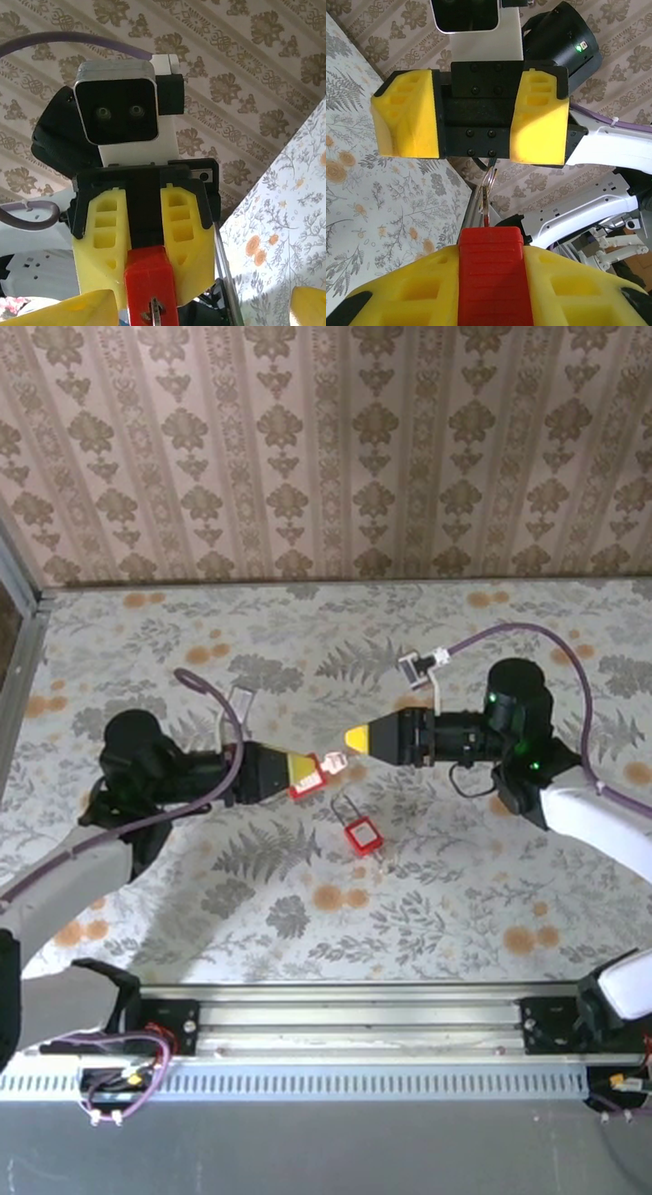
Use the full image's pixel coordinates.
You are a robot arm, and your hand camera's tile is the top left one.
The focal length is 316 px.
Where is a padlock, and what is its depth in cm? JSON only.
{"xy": [150, 292], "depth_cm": 13.0}
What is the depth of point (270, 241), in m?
0.523
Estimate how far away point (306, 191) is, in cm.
51.0
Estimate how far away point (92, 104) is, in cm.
16.6
